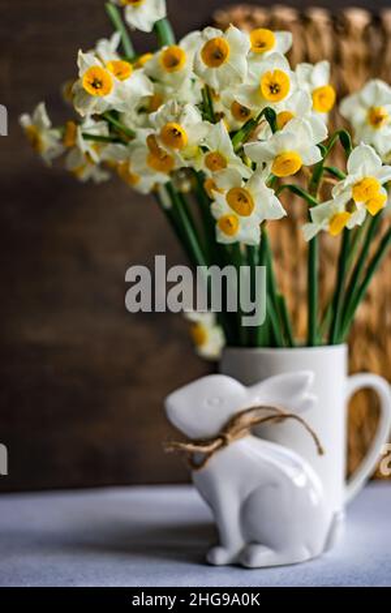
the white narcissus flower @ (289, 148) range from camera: 0.760 metres.
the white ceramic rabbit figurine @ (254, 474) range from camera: 0.827 metres.
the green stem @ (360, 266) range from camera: 0.875 metres.
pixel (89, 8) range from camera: 1.045 metres.
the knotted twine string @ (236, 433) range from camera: 0.831 metres.
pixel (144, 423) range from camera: 1.076 metres.
